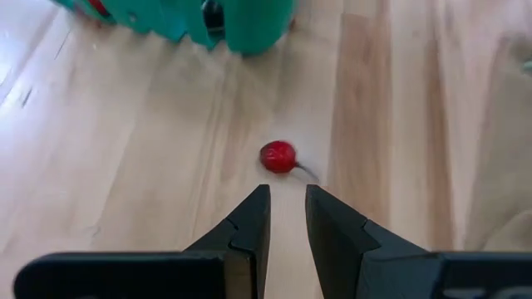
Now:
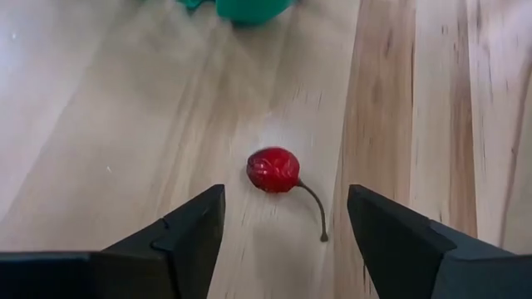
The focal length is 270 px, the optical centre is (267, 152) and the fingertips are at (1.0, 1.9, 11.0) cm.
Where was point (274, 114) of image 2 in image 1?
[277, 118]
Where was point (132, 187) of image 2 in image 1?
[182, 177]
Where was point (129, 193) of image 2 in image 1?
[180, 181]
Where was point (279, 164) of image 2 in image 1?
[282, 151]
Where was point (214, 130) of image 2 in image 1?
[234, 134]
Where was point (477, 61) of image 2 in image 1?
[449, 54]
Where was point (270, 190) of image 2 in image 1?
[278, 171]
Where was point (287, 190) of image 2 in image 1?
[289, 170]
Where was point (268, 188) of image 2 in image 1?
[276, 170]
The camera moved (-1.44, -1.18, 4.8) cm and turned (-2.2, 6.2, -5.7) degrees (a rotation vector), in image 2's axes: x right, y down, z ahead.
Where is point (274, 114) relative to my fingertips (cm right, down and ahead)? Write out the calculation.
In image 1: (277, 118)
Lens distortion: small
Corrected for the turn = (277, 118) rotated by (2.2, -6.2, 5.7) degrees = (252, 107)
Parallax in x = 252 - 274 = -22 px
Pixels from centre = 252 - 267 = -15 px
Depth = (focal length · move right - pixels from centre · move ahead) / parallax = (270 · (-1.44) - (-15) · 4.8) / (-22) = (-388.8 - (-72)) / (-22) = -316.8 / (-22) = 14.4 cm
Right of the camera = (x - centre x) · depth / focal length = (274 - 267) · 14.4 / 270 = 0.4 cm
Down from the camera = (y - centre y) · depth / focal length = (114 - 152) · 14.4 / 270 = -2.0 cm
From the fingertips = (right, down, depth) - fingertips = (0.4, -2.0, 14.4) - (1.0, 1.9, 11.0) = (-0.6, -3.9, 3.4) cm
If I closed now, would that point be between the fingertips? no
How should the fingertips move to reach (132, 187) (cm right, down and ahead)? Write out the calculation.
In image 1: (182, 177)
Lens distortion: small
Corrected for the turn = (182, 177) rotated by (2.2, -6.2, 5.7) degrees = (147, 157)
Parallax in y = 157 - 187 = -30 px
Pixels from centre = 157 - 152 = 5 px
Depth = (focal length · move down - pixels from centre · move ahead) / parallax = (270 · (-1.18) - 5 · 4.8) / (-30) = (-318.6 - 24) / (-30) = -342.6 / (-30) = 11.4 cm
Right of the camera = (x - centre x) · depth / focal length = (132 - 267) · 11.4 / 270 = -5.7 cm
Down from the camera = (y - centre y) · depth / focal length = (187 - 152) · 11.4 / 270 = 1.5 cm
From the fingertips = (right, down, depth) - fingertips = (-5.7, 1.5, 11.4) - (1.0, 1.9, 11.0) = (-6.7, -0.4, 0.4) cm
If I closed now, would that point be between the fingertips? no
